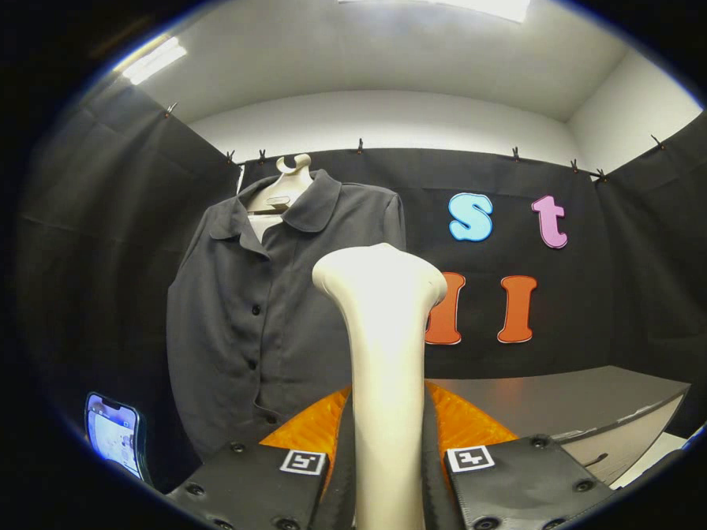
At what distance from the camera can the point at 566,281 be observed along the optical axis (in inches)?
34.54

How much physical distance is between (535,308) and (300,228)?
102.2 centimetres

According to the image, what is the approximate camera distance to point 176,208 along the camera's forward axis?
93.8 cm

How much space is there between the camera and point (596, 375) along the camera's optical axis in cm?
37.1

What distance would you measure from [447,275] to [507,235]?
1.162ft

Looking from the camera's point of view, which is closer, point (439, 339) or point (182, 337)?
point (182, 337)

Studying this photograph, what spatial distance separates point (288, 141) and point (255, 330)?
2294 millimetres

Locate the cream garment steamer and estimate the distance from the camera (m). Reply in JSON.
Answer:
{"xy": [387, 395], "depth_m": 0.102}

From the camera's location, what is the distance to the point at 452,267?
1002 millimetres

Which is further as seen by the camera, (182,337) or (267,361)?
(182,337)

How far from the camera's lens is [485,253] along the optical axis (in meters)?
0.987

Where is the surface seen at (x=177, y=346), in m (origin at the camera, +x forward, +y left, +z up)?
(0.373, 0.330, -0.161)

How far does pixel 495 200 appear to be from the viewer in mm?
1033

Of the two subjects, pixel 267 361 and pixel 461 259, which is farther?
pixel 461 259

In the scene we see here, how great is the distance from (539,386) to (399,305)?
534 millimetres

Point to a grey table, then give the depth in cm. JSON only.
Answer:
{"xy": [572, 399], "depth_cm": 29.4}

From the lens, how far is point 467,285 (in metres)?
0.974

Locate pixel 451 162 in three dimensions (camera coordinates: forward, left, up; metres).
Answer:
(1.139, -0.471, 0.599)

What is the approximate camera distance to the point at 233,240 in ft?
1.418
